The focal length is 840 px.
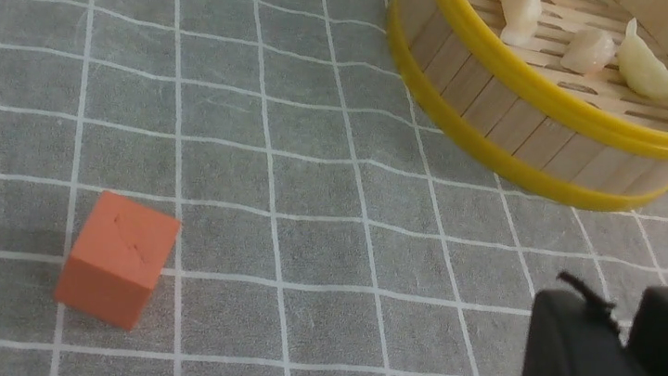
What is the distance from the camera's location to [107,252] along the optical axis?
32.3 cm

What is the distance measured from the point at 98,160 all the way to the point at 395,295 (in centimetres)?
15.8

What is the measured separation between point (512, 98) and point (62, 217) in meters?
0.244

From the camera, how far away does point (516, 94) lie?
0.455 metres

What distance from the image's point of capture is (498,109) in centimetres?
46.7

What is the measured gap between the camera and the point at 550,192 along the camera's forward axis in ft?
1.628

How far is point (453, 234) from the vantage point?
46.2cm

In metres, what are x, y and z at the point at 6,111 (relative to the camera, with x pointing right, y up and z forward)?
(-0.152, 0.035, 0.383)

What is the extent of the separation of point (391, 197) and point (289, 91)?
0.085 metres

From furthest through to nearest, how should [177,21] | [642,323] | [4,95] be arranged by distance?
[177,21] → [4,95] → [642,323]

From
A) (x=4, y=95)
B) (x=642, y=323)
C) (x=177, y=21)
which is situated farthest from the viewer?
(x=177, y=21)

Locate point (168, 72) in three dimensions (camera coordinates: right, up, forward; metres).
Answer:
(-0.089, 0.062, 0.443)

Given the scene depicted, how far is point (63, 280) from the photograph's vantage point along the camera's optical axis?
32.8 centimetres

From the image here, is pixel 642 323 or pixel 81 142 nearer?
pixel 642 323

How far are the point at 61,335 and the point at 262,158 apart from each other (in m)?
0.146

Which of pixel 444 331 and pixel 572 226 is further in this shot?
pixel 572 226

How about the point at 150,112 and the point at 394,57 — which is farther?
the point at 394,57

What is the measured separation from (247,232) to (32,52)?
142 millimetres

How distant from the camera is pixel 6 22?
415mm

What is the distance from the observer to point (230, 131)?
0.437 m

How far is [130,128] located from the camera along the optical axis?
409 mm

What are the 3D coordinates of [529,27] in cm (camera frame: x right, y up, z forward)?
(12.2, 10.1, 52.8)

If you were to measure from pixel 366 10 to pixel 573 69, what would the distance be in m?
0.138
